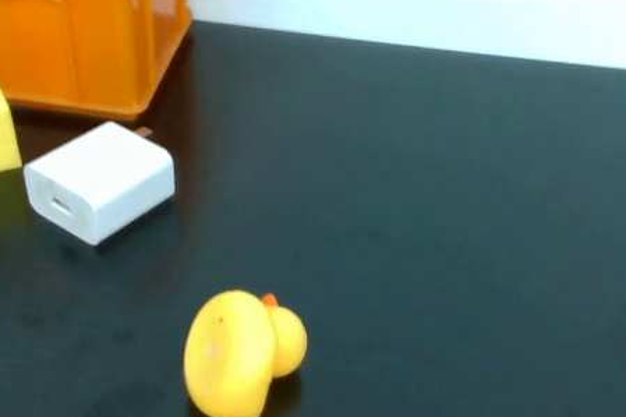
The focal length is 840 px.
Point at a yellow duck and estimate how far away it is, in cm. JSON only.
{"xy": [244, 354], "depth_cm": 32.7}
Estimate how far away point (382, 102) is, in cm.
54.5
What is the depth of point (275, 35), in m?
0.60
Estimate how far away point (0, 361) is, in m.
0.36
